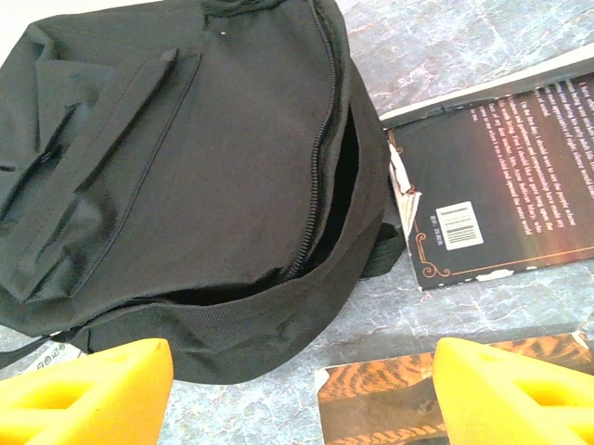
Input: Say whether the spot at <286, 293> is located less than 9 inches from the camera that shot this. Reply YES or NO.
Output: YES.
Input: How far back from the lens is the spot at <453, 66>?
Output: 307 millimetres.
